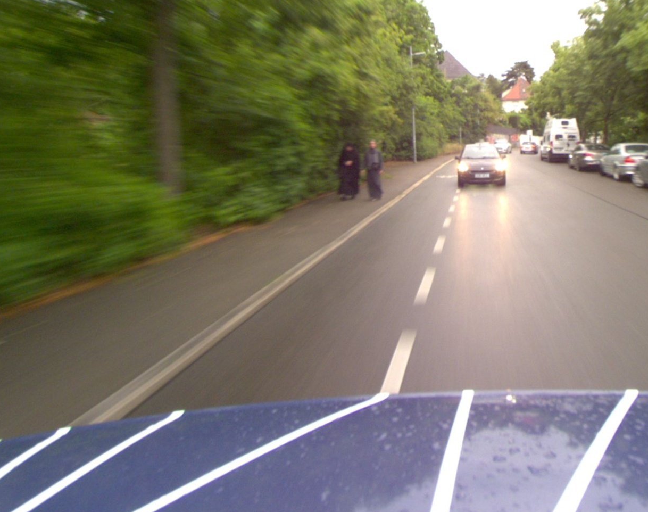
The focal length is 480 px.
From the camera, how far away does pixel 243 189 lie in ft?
31.1

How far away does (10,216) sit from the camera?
216 inches

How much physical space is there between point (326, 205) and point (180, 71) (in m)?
5.17

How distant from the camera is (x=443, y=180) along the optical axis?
2011 centimetres

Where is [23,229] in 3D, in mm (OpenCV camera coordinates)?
(-2413, -310, 5093)

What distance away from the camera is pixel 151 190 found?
342 inches

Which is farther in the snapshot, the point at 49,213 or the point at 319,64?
the point at 319,64

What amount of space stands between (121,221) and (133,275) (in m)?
0.83

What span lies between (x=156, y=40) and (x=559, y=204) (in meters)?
8.87

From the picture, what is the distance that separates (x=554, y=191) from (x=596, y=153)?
8.77m

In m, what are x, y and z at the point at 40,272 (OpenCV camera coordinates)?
(-2.49, 0.07, 5.64)

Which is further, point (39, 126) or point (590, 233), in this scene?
point (590, 233)

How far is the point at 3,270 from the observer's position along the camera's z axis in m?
4.97

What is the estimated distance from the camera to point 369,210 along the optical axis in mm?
11843

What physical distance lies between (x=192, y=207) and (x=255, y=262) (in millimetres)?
1820

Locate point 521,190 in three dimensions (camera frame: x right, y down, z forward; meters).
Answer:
(6.14, -1.87, 14.24)

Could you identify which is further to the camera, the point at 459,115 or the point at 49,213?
the point at 459,115

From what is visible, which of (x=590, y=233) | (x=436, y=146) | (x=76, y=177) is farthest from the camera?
(x=436, y=146)

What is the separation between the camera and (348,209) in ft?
39.2

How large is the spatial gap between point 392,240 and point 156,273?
3.48 metres

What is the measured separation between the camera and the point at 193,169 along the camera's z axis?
9515mm

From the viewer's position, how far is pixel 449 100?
5504 cm

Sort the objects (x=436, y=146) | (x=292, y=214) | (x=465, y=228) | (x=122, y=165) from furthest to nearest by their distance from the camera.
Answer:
(x=436, y=146) → (x=122, y=165) → (x=292, y=214) → (x=465, y=228)
